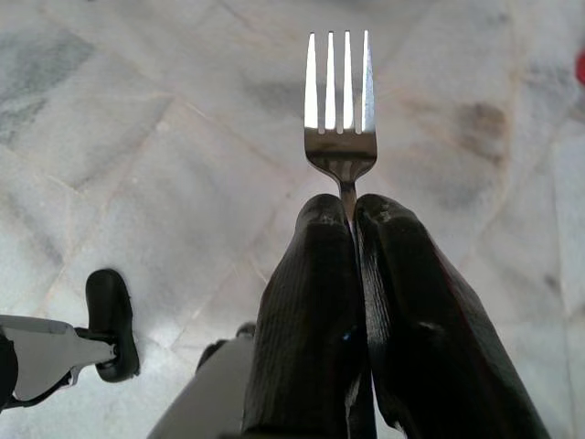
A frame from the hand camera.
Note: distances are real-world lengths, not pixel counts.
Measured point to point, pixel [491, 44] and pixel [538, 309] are 0.496 m apart.
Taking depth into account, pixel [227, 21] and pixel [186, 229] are 0.394 m apart.
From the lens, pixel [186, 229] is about 0.662 m away.
